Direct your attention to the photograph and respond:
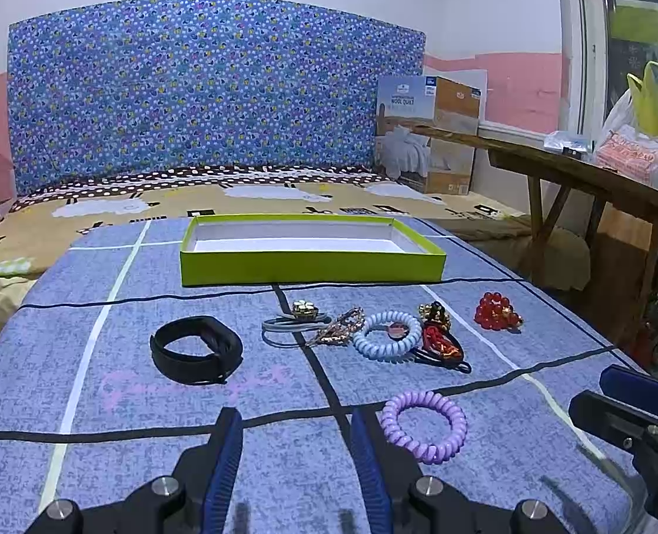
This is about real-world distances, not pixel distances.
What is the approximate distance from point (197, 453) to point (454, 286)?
356 mm

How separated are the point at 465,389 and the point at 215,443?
187 mm

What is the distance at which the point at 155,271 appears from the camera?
0.355 metres

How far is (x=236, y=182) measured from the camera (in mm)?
1317

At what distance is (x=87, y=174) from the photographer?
4.098 ft

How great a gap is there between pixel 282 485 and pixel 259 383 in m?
0.077

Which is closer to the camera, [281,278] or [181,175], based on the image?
[281,278]

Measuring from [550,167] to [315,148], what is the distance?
1.135 metres

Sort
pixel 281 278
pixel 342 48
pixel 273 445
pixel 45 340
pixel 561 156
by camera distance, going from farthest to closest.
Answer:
1. pixel 342 48
2. pixel 561 156
3. pixel 281 278
4. pixel 45 340
5. pixel 273 445

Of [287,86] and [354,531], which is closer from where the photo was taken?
[354,531]

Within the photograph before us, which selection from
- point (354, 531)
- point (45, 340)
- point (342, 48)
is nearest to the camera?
point (354, 531)

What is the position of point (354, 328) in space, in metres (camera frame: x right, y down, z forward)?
(0.019, 0.046, 0.272)

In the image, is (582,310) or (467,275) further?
(582,310)

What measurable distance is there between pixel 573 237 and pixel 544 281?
0.744 feet

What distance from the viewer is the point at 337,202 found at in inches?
43.05

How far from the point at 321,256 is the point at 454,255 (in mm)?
237

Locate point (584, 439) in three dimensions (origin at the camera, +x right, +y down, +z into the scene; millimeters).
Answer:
(177, 105, 179)

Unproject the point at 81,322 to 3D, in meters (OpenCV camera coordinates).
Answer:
(-0.201, 0.039, 0.243)

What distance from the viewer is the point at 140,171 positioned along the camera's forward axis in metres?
1.354

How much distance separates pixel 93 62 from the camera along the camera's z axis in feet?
3.550

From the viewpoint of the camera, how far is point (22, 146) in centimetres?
105.6

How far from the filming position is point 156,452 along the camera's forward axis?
14.7 centimetres

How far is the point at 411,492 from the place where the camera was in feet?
0.230
